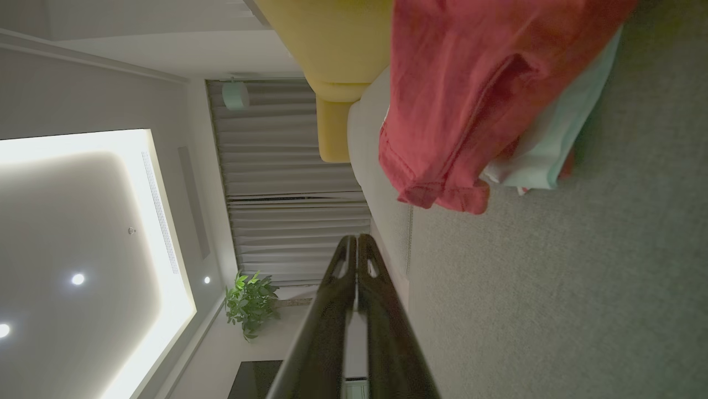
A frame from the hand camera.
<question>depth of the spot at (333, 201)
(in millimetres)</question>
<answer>3856 millimetres</answer>
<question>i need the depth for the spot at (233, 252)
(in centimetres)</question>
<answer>398.7 centimetres</answer>
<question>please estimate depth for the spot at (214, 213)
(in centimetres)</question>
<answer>376.7 centimetres</answer>
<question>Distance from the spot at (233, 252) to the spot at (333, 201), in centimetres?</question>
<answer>165.4 centimetres</answer>
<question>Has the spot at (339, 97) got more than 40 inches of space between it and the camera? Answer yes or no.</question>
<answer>yes</answer>
